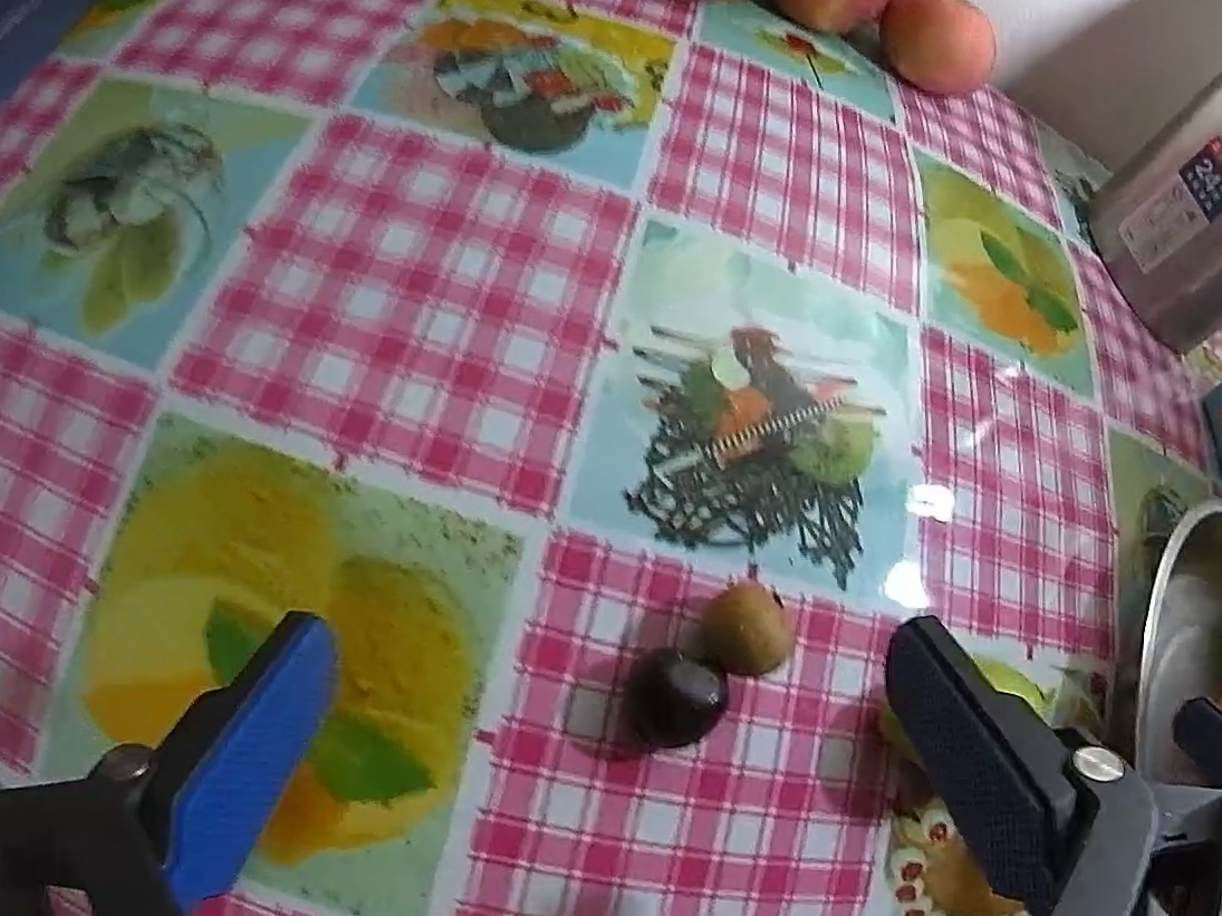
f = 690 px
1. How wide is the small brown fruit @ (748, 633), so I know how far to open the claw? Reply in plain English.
The real width of the small brown fruit @ (748, 633) is roughly 2.3 centimetres.
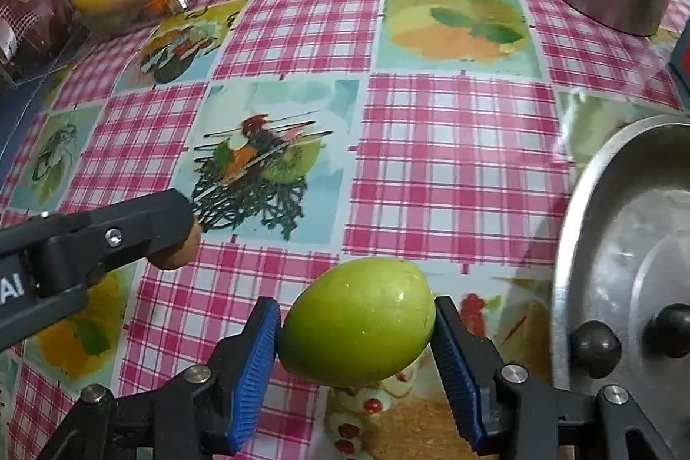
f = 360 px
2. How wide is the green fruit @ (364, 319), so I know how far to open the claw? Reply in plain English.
The real width of the green fruit @ (364, 319) is roughly 4.4 centimetres.
